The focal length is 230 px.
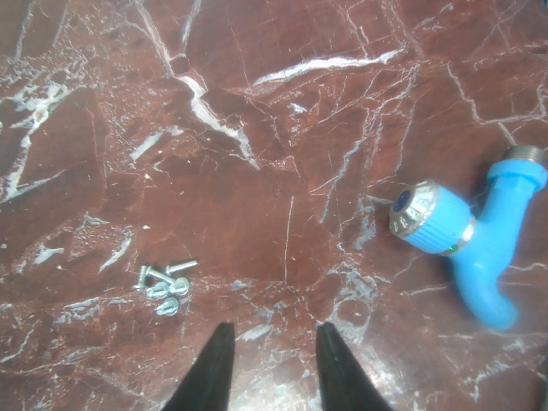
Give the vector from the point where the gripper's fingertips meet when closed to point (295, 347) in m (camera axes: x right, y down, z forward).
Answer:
(0.014, 0.041, 0.063)

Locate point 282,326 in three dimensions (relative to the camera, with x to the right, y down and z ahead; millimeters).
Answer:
(6, 79, 162)

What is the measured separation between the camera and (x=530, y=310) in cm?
15.1

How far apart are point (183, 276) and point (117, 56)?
0.687 feet

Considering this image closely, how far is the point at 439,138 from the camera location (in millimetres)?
179

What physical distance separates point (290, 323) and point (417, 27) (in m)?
0.253

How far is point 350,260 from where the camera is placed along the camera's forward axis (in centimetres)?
16.7

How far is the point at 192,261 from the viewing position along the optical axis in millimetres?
176

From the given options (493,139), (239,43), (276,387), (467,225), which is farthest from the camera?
(239,43)

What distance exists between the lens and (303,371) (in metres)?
0.156

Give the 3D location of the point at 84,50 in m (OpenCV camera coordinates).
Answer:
(-0.190, -0.145, 0.229)

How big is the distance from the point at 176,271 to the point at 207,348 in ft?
0.360

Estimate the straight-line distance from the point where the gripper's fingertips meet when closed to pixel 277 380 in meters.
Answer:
0.084

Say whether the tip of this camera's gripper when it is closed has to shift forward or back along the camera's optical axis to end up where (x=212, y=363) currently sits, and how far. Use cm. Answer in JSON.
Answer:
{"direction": "back", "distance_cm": 2.4}

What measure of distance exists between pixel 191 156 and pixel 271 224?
0.284 feet

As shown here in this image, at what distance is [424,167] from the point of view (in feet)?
0.577

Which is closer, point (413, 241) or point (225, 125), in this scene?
point (413, 241)

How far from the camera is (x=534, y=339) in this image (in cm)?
14.7

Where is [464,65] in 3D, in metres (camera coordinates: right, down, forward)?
(0.158, -0.108, 0.190)

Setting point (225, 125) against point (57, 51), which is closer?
point (225, 125)

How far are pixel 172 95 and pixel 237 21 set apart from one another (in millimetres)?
92

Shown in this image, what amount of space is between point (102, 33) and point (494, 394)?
1.380 feet

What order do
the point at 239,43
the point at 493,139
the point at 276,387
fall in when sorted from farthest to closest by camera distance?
1. the point at 239,43
2. the point at 493,139
3. the point at 276,387

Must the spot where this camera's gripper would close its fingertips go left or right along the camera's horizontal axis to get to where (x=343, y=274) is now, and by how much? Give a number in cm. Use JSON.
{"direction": "right", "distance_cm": 4.8}

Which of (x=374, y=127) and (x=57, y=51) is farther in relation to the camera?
(x=57, y=51)

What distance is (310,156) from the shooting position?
186 millimetres

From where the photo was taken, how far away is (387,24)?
0.669ft
